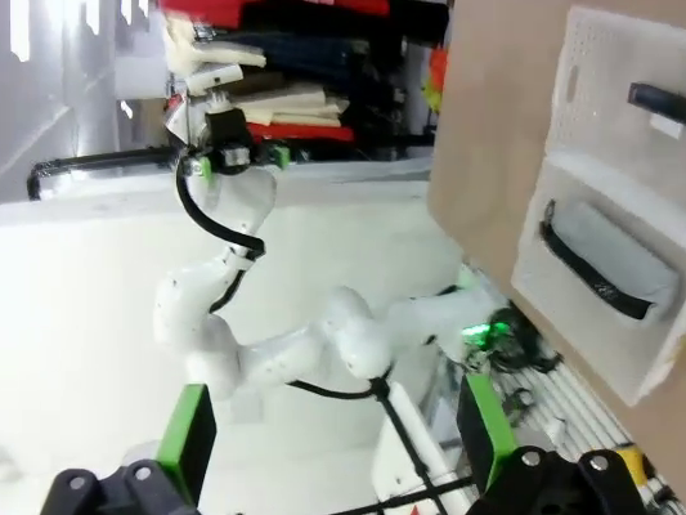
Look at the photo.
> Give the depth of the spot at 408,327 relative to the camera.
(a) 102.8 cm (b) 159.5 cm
a
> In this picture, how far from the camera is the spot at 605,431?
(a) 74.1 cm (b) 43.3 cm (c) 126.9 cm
a
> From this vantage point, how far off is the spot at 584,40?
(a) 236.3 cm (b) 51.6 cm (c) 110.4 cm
b
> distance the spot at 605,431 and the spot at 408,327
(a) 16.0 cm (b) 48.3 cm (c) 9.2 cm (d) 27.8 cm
b
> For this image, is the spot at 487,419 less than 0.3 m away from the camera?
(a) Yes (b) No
a
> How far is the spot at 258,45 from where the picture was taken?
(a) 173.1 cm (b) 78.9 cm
a
